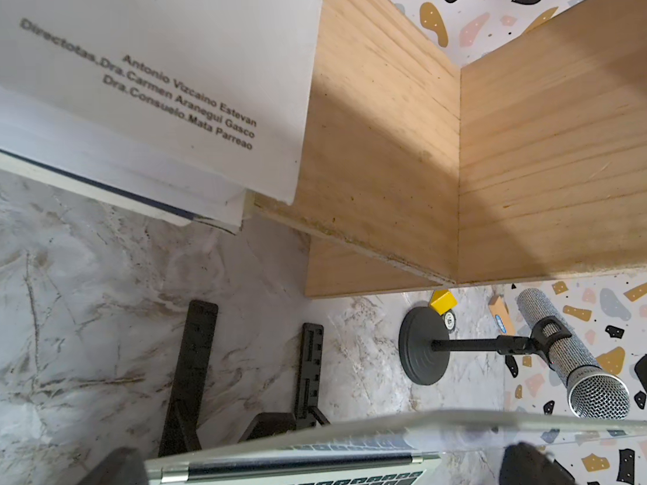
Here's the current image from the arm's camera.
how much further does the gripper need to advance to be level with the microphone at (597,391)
199mm along the approach axis.

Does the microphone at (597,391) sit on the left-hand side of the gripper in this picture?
No

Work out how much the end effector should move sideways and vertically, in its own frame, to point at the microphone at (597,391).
The gripper should go 245mm to the right and 184mm down.

